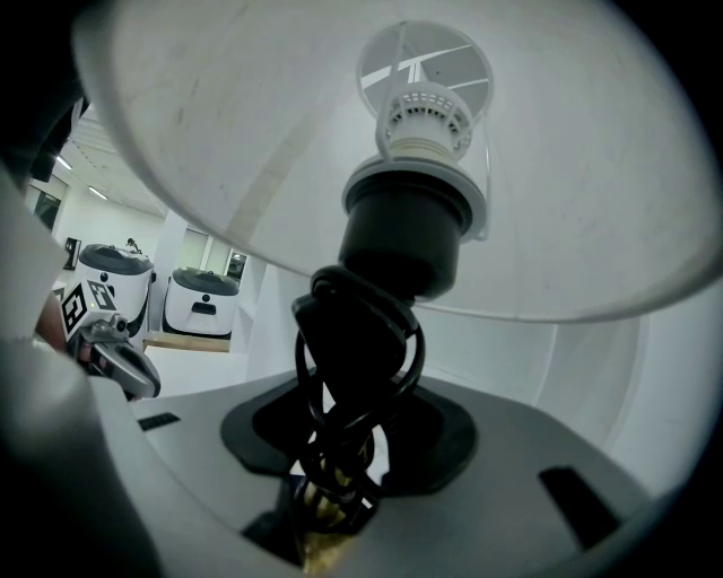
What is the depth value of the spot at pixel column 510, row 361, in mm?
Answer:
Around 279 mm.
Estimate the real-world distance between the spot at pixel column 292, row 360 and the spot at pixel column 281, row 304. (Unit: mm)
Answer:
Roughly 222 mm in a straight line.
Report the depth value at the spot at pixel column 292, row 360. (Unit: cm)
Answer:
Approximately 57.9 cm.
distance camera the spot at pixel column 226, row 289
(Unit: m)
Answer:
0.989 m.
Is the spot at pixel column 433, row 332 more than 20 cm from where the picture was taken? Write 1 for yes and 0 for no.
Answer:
1
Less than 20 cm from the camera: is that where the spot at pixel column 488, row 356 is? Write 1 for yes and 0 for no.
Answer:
0
